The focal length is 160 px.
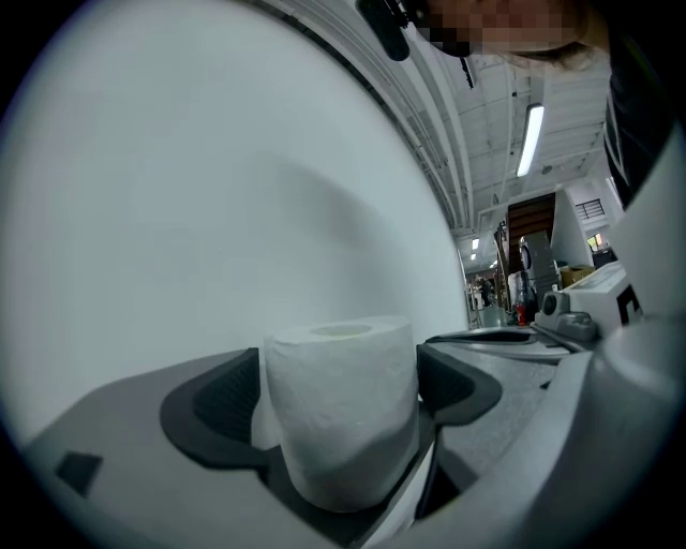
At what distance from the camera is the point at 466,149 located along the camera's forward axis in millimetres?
1359
